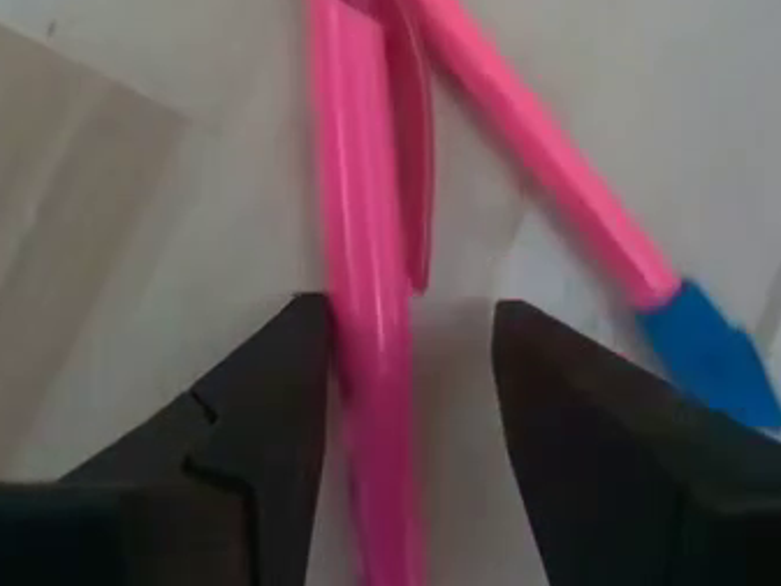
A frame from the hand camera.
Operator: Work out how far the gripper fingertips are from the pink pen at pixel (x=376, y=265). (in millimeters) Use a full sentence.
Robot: The pink pen at pixel (x=376, y=265) lies roughly 18 mm from the fingertips.
